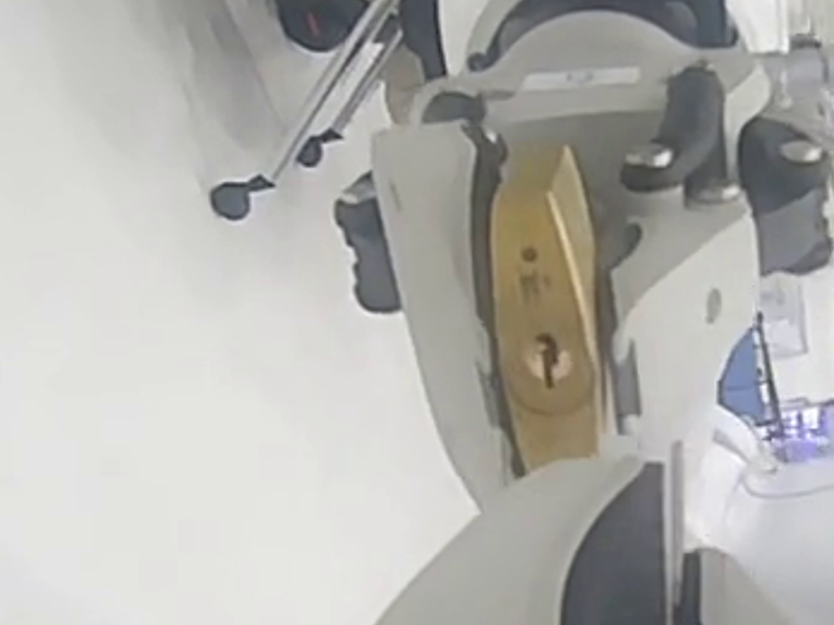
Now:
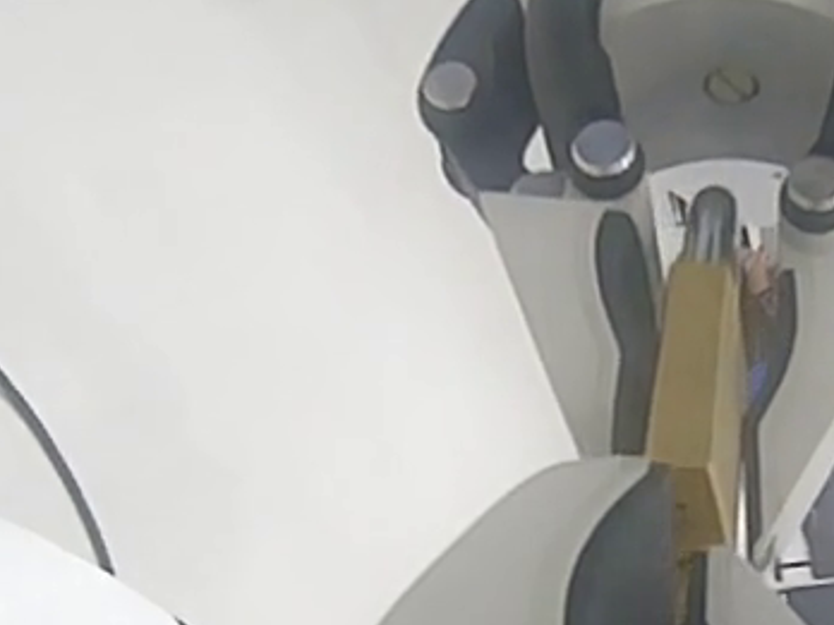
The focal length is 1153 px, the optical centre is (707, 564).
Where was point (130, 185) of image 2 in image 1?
[103, 471]
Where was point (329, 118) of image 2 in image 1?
[296, 407]
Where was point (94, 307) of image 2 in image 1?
[59, 586]
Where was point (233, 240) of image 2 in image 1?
[199, 521]
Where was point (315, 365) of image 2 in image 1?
out of view
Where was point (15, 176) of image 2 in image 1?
out of view
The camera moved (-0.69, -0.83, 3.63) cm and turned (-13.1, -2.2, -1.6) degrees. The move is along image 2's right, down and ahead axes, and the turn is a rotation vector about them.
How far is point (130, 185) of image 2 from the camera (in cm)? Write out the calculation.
In image 1: (103, 471)
Lens distortion: too large to triangulate
Estimated depth ~ 143.0 cm
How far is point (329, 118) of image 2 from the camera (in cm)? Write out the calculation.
In image 1: (296, 407)
Lens distortion: small
With the camera's turn undone = (296, 407) rotated by (13.1, 2.2, 1.6) degrees = (331, 117)
Parallax in x = 331 - 329 = 2 px, too small to triangulate
Estimated depth ~ 202.0 cm
